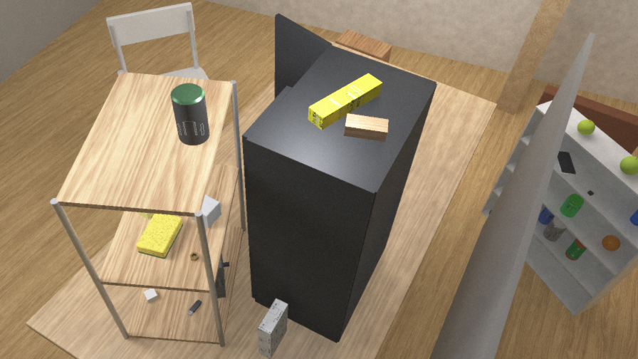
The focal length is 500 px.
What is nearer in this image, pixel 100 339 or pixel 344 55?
pixel 344 55

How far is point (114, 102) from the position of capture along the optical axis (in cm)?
113.2

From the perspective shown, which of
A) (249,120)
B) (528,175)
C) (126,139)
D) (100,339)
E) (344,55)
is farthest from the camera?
(249,120)

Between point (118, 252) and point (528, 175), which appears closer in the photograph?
point (118, 252)

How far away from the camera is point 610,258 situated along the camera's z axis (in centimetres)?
222.0

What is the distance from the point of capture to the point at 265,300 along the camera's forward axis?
147.4 centimetres

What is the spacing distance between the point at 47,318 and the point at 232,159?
803 millimetres

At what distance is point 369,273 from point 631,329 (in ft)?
5.687

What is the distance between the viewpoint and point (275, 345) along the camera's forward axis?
4.575ft

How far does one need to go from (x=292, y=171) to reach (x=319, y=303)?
483 millimetres

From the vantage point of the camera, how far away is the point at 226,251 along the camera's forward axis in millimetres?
1606

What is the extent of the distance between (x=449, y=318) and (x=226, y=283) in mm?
1124

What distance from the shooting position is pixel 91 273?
113.3cm

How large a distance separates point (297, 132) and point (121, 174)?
1.195 ft

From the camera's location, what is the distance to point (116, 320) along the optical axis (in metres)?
1.318

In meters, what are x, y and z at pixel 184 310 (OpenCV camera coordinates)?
(-0.396, 0.386, 1.465)

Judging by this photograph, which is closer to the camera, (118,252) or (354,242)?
(354,242)

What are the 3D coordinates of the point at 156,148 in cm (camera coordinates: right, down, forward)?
(-34.4, -6.5, 105.0)

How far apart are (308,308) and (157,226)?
0.467m

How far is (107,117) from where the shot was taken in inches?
43.26

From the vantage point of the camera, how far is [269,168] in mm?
1022

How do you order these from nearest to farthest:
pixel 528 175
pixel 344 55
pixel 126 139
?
pixel 126 139 → pixel 344 55 → pixel 528 175

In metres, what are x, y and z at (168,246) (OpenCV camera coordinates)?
(-0.372, 0.166, 1.226)
